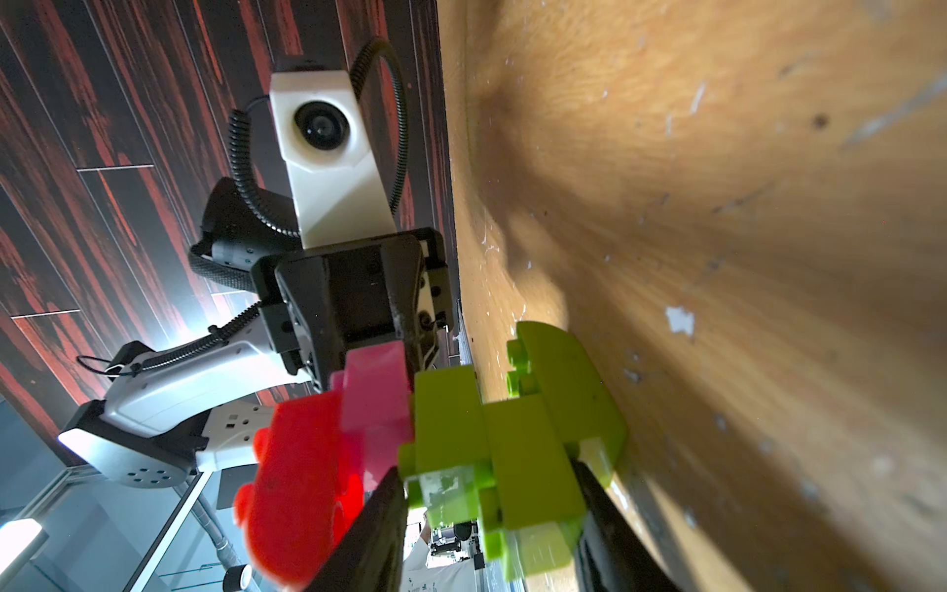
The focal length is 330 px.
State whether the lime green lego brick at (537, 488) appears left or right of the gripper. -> Right, no doubt.
